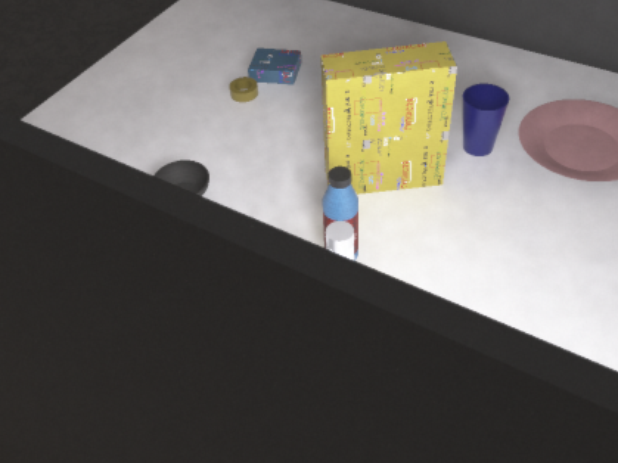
the cup located at [483, 121] depth value (centimeters) = 111.9
nearer the camera, the plate located at [586, 140] or the box located at [388, 115] = box
sensor-to-spot at pixel [245, 99] distance (centimeters) = 130.8
